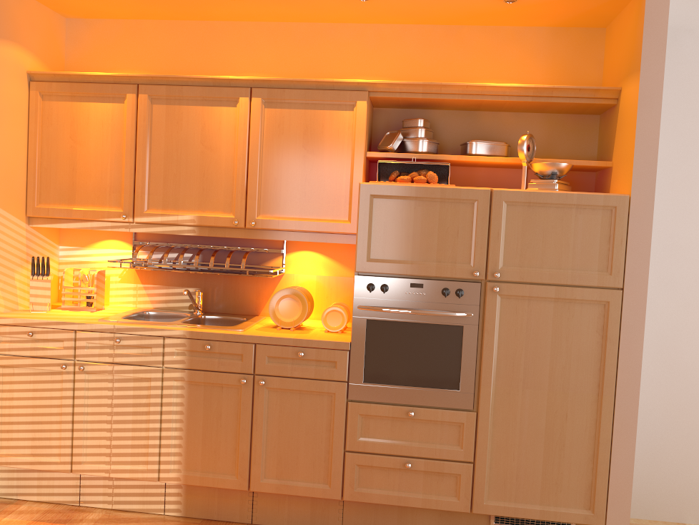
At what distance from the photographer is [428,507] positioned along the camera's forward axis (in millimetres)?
2948

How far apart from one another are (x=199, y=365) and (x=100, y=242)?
1158 mm

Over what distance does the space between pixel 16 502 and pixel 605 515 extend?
2.88m

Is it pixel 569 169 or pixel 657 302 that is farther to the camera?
pixel 657 302

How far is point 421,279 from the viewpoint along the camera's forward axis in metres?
2.90

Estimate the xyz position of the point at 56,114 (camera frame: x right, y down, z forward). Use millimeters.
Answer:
(-1547, -782, 3336)

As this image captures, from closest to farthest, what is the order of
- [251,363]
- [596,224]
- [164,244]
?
[596,224], [251,363], [164,244]

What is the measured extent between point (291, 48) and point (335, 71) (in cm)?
28

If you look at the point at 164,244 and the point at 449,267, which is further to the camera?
the point at 164,244

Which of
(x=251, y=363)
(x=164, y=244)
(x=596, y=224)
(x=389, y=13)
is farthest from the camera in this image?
(x=164, y=244)

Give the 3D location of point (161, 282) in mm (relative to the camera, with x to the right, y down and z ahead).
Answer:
(-1081, 117, 3654)

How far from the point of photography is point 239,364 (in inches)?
119

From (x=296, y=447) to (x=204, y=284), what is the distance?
3.71 feet

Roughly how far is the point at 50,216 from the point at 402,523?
2393 mm

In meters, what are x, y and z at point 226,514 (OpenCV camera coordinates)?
(-0.61, 1.25, 3.15)

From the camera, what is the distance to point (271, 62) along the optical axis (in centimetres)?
352

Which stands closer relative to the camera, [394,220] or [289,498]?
[394,220]

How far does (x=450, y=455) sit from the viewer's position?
2.92 meters

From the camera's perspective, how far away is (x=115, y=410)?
3.10m

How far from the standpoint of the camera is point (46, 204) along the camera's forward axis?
133 inches

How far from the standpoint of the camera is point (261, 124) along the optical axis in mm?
3213

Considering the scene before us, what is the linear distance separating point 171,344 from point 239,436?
1.80 ft

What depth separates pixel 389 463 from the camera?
296cm
